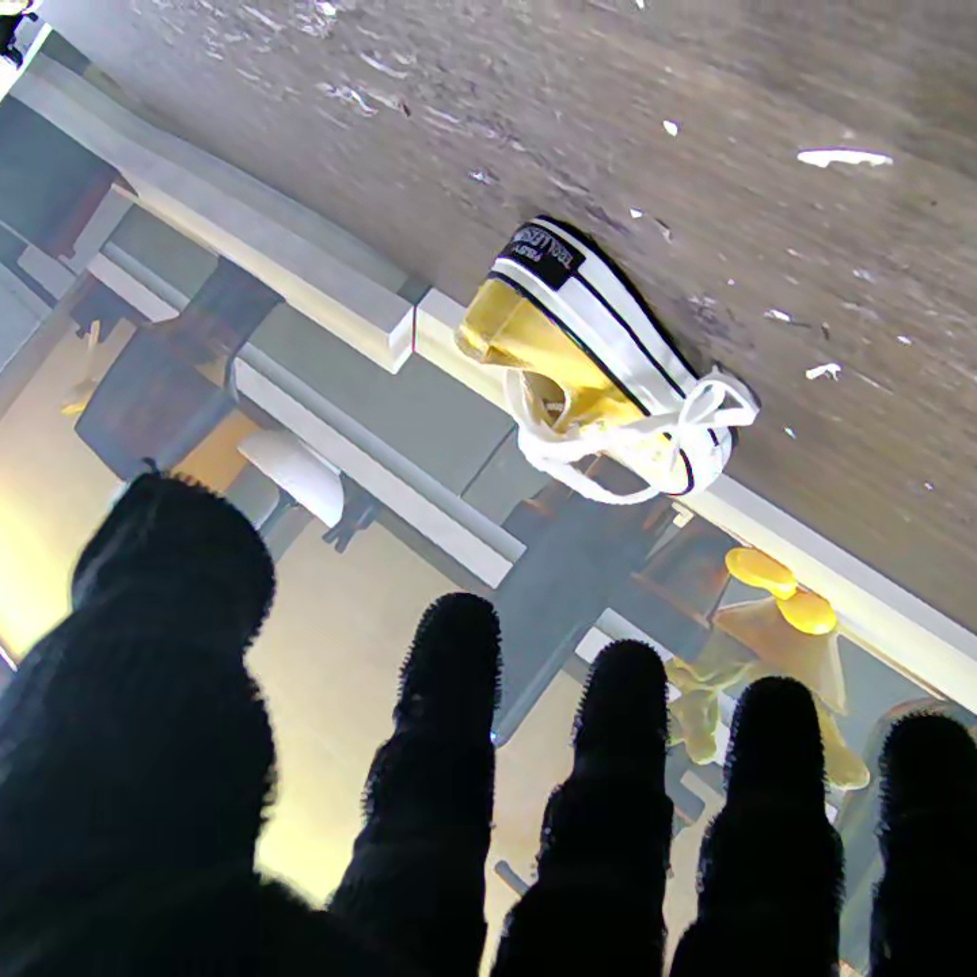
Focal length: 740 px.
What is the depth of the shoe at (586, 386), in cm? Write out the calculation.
True span ≈ 9.4 cm
Endpoints: (524, 453), (651, 318)
Apparent span = √((651 − 524)² + (453 − 318)²) = 185 px
Distance = focal length × true span / apparent span = 740 × 9.4 / 185 = 37.6 cm
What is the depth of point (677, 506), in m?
0.594
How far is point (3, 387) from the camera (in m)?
0.824
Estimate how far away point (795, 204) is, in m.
0.193
